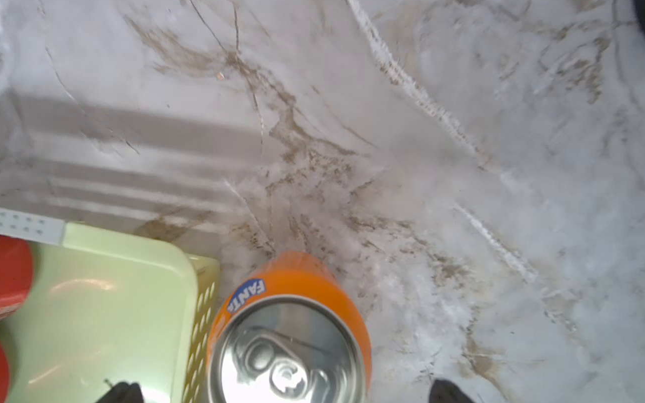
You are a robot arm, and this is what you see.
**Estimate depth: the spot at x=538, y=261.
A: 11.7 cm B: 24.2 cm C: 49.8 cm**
B

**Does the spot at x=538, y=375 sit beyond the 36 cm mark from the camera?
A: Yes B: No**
B

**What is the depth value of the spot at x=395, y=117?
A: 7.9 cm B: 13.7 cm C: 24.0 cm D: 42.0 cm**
C

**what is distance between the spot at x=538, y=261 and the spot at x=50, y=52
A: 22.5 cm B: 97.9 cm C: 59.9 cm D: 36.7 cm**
D

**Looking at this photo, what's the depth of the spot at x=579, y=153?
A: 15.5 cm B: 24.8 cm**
B

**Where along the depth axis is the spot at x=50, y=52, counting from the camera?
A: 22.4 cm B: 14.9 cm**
A

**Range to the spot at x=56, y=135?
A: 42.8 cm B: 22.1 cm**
B

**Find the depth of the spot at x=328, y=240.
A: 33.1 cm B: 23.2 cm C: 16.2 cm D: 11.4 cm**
B

